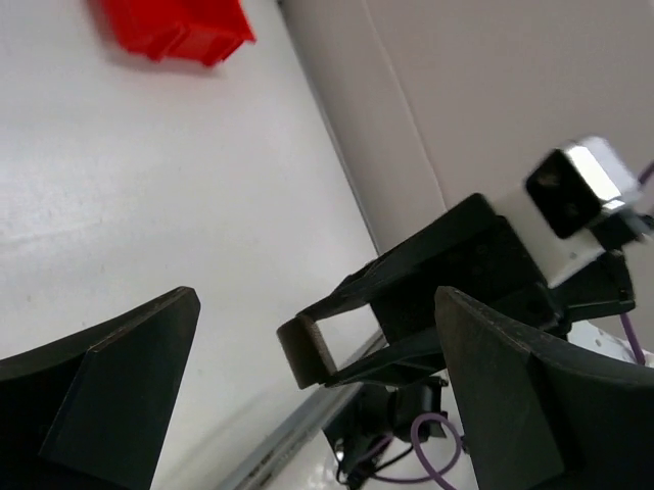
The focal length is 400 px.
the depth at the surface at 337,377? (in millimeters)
Depth: 187 millimeters.

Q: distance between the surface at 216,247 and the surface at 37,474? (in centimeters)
I get 44.6 centimeters.

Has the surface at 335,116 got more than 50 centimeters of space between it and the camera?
yes

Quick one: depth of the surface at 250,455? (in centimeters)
That's 46.4 centimeters.

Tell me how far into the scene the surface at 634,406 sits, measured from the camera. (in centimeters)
Around 5.3 centimeters.

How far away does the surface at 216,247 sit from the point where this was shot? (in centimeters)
Looks like 50.7 centimeters.

